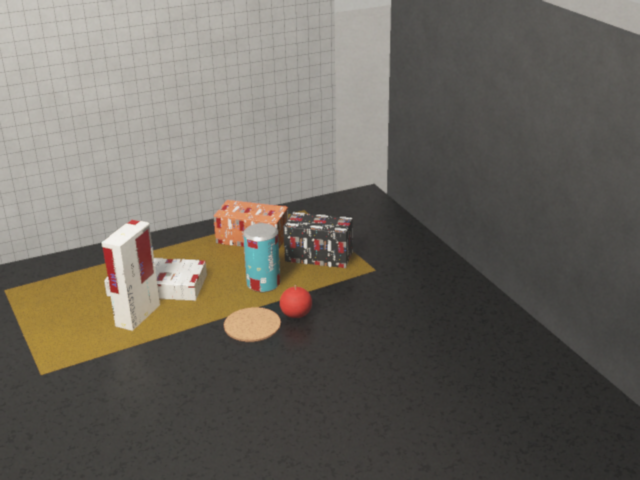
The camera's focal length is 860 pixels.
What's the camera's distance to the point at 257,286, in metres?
Approximately 1.67 m.
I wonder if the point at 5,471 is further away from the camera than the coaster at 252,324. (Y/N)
N.
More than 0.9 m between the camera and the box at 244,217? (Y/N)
Y.
